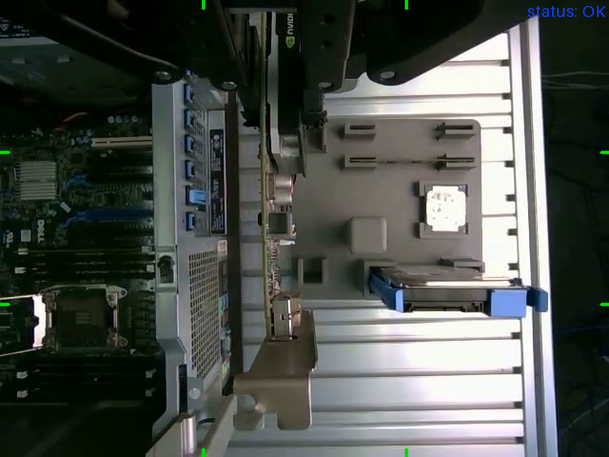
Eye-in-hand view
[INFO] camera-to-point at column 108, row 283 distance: 41.8 cm.
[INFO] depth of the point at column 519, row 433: 42.9 cm.
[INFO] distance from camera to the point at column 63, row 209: 42.3 cm.
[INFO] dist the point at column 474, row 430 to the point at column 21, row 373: 51.1 cm.
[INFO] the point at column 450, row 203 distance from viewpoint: 41.3 cm.
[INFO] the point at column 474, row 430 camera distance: 42.9 cm.
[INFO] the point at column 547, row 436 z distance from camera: 42.9 cm.
